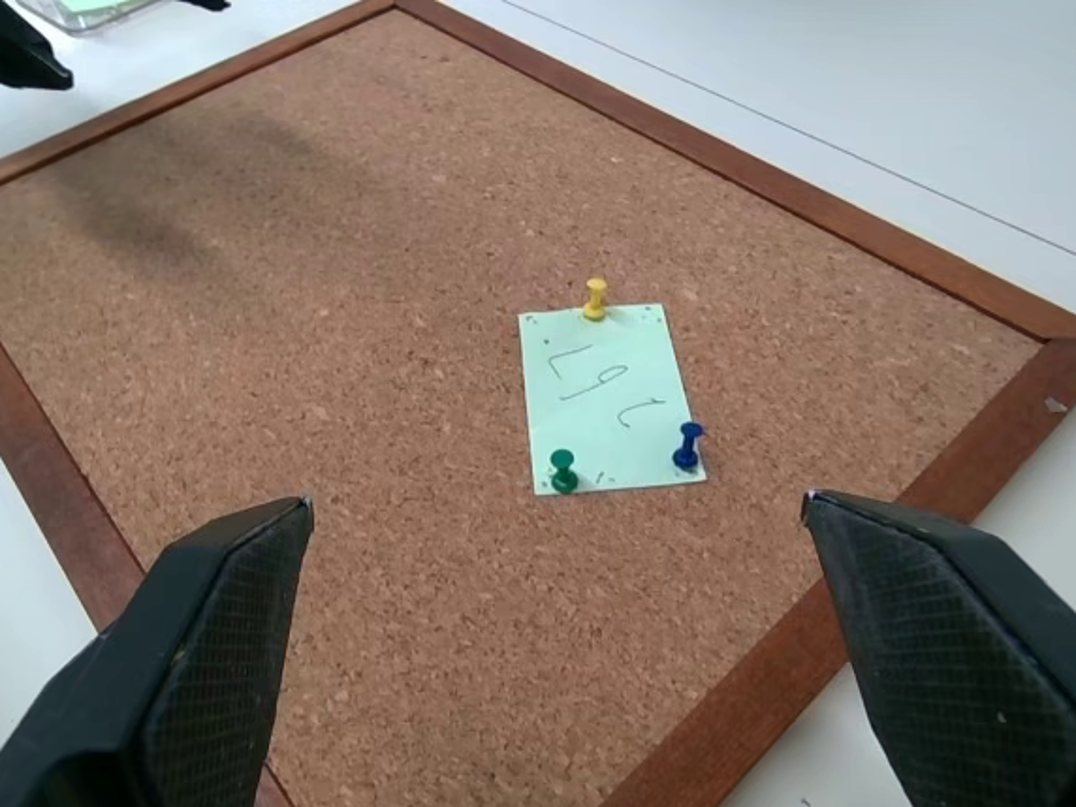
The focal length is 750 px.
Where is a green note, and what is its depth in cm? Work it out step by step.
Position in the image: (612, 399)
Edges: (528, 405), (683, 391)
Size in the image = sqrt((683 - 528)^2 + (405 - 391)^2) = 156 px
True size: about 5.0 cm
Distance = focal length * true size / size in the image = 750 * 5.0 / 156 = 24.0 cm
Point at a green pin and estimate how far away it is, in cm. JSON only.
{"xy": [565, 473], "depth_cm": 21.9}
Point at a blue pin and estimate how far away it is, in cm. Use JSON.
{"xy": [687, 446], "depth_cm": 22.0}
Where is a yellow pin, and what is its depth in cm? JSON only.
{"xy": [593, 294], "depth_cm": 25.4}
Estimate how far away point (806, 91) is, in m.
0.351
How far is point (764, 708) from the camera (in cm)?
17.8
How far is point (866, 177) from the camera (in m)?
0.311
